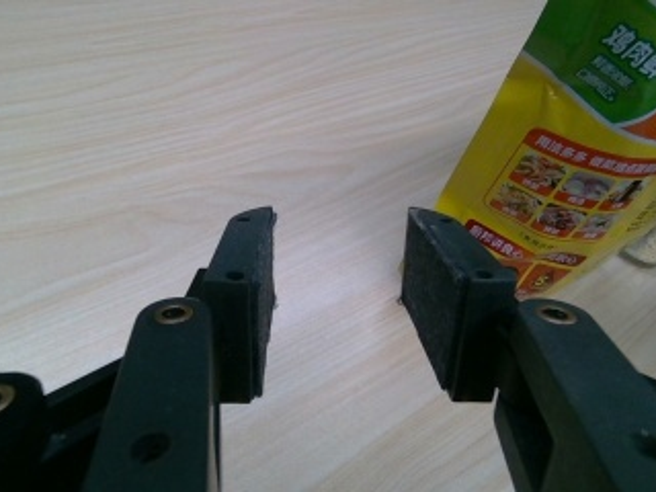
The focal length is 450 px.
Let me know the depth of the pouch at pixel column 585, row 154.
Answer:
The camera is 157 mm from the pouch at pixel column 585, row 154.
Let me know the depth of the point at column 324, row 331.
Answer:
The camera is 199 mm from the point at column 324, row 331.
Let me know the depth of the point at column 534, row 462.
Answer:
The camera is 68 mm from the point at column 534, row 462.
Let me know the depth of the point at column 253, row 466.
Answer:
The camera is 159 mm from the point at column 253, row 466.
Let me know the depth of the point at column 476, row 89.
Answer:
The camera is 369 mm from the point at column 476, row 89.
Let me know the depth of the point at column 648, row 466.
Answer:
The camera is 49 mm from the point at column 648, row 466.
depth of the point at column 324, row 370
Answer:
I'd say 187 mm.
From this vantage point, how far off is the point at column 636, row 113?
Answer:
The camera is 145 mm from the point at column 636, row 113.
